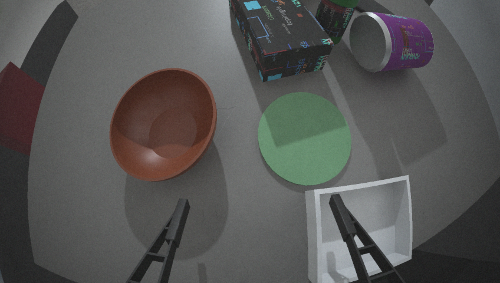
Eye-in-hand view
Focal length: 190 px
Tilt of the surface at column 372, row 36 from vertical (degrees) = 0 deg
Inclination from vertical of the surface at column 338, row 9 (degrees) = 0 deg
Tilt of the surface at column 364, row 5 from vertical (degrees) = 90 deg
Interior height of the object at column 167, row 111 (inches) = 1.4 in
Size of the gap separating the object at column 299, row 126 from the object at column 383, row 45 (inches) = 2.8 in
